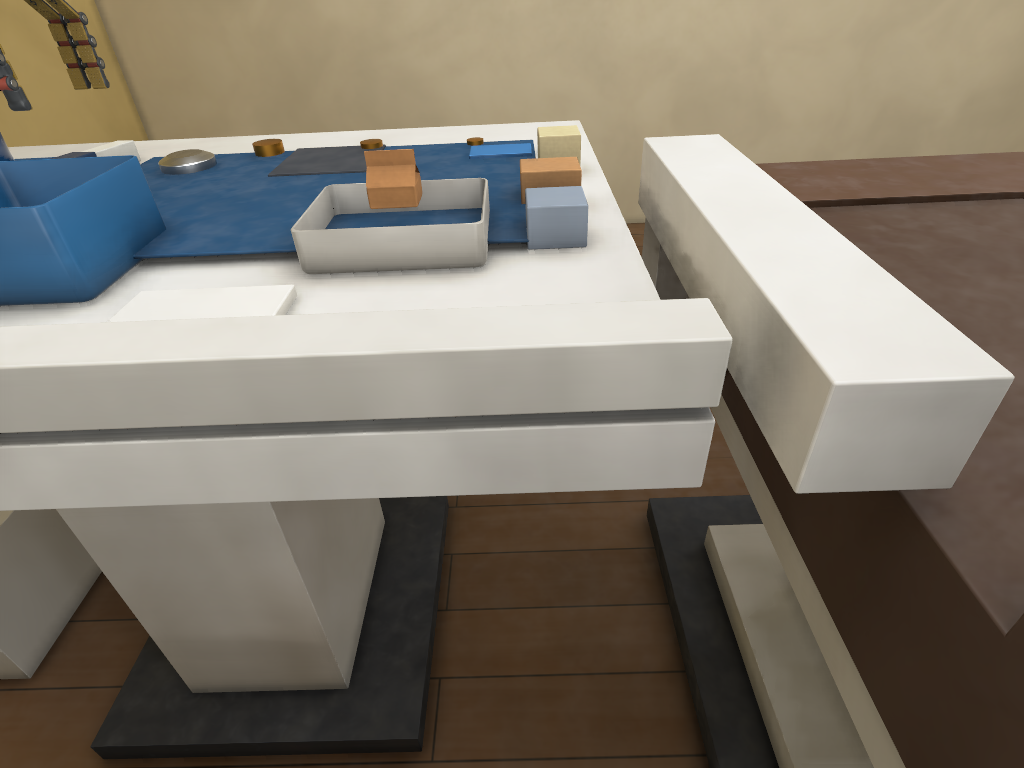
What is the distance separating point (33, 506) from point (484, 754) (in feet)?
2.746

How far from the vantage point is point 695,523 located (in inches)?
50.19

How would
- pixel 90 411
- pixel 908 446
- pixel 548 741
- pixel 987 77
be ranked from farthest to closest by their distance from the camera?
pixel 987 77 > pixel 548 741 > pixel 90 411 > pixel 908 446

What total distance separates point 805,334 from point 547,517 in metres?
1.117

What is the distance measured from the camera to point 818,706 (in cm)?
90.1

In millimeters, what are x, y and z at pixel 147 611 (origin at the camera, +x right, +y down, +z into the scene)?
(-556, 347, 882)

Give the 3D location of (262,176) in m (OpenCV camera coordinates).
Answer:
(-0.344, -0.286, 0.797)

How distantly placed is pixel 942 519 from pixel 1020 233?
0.544 metres

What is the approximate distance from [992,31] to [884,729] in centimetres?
315.2

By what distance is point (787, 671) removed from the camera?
946 millimetres

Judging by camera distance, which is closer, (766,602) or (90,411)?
(90,411)

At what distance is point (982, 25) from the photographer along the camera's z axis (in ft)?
7.864

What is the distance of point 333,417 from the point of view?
1.170 ft

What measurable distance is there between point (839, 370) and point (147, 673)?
1.256 m

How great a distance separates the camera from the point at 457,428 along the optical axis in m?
0.365

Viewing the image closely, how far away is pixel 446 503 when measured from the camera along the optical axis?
1385mm

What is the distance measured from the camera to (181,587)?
0.847m

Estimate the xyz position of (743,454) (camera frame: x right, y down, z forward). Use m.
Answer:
(0.266, 0.081, 0.664)

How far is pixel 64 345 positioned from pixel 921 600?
545mm

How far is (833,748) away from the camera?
0.853 m

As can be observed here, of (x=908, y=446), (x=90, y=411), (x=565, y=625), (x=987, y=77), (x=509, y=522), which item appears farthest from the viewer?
(x=987, y=77)

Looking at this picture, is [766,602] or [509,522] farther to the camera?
[509,522]

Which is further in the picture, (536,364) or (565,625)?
(565,625)
